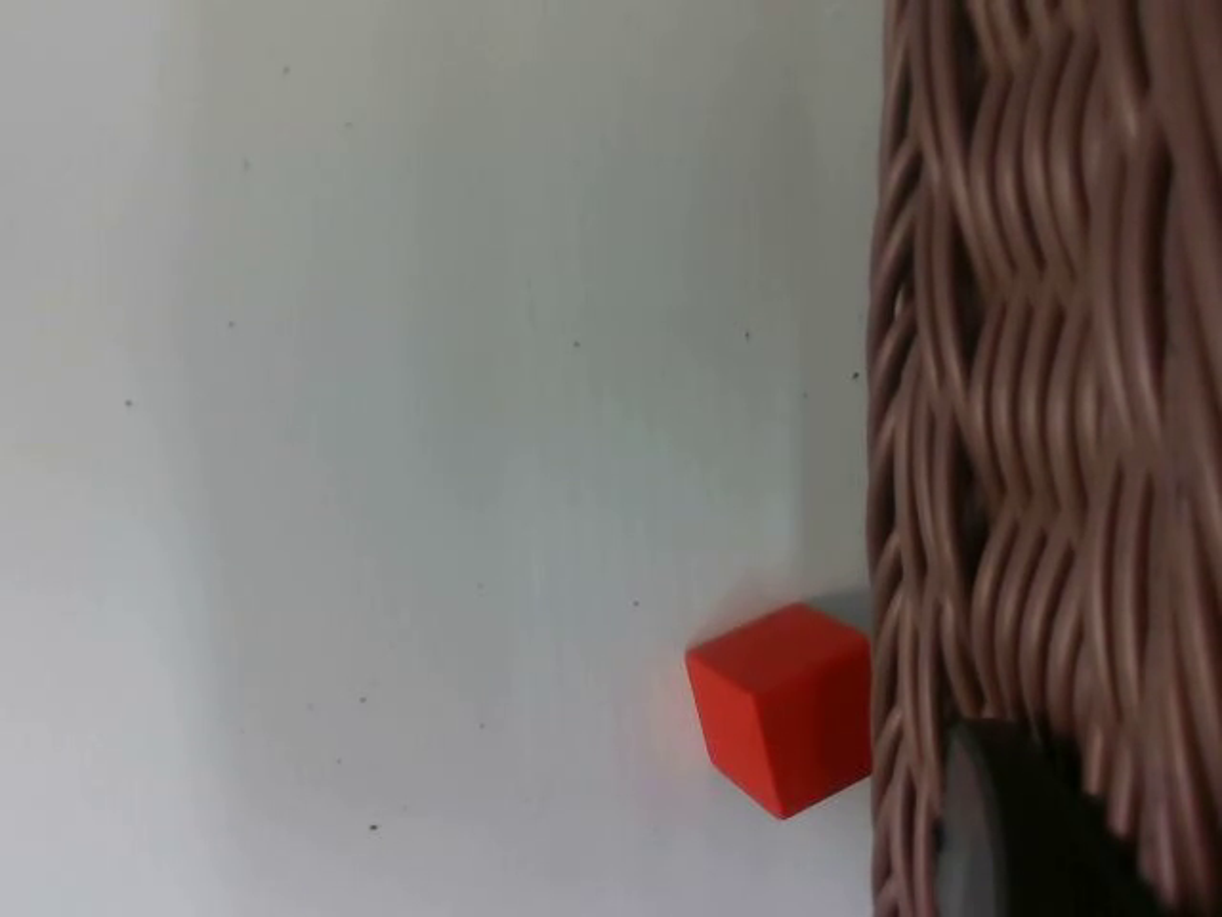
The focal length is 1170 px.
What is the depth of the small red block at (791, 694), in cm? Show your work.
Real size ≈ 4.1 cm
Edge pixels: (771, 612), (819, 803)
Size in pixels = √((819 − 771)² + (803 − 612)²) = 197 px
Depth = focal length × real size / size in pixels = 1170 × 4.1 / 197 = 24.4 cm
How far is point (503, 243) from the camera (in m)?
0.22
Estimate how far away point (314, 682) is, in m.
0.22
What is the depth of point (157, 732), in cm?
20.9
